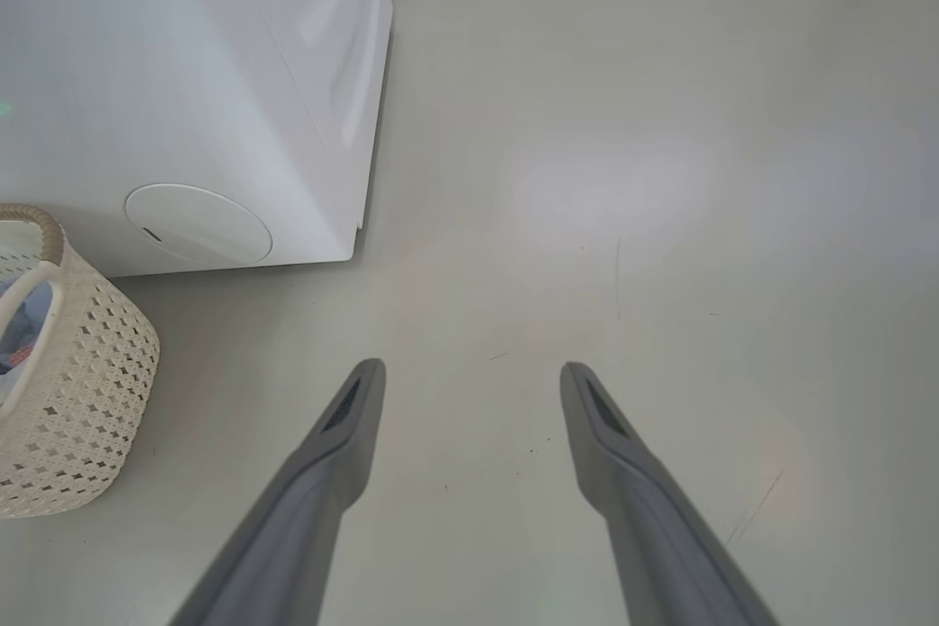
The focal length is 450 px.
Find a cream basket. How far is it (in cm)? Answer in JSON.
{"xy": [31, 457], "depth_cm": 26.7}
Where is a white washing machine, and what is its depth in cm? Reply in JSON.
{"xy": [147, 104], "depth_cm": 24.2}
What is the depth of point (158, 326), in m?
0.398
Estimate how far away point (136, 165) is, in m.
0.284
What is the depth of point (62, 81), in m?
0.229
